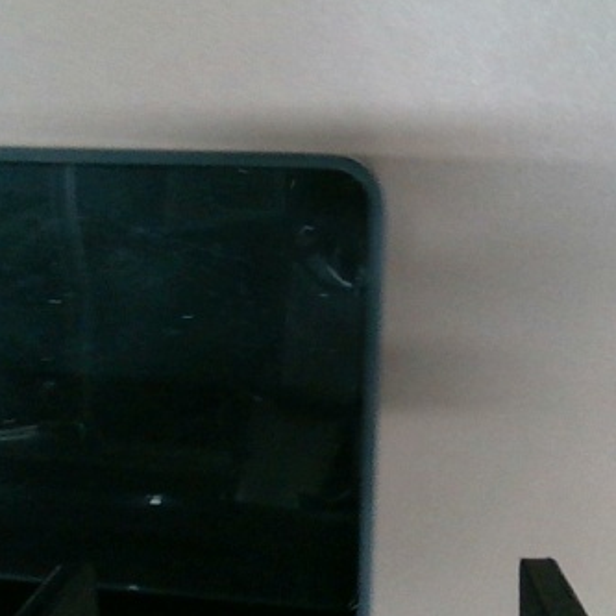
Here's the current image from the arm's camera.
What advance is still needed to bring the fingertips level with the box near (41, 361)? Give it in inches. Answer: 7.0 in ahead.
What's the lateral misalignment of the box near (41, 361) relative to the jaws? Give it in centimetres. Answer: Around 13.7 cm to the left.
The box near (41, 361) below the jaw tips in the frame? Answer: No.
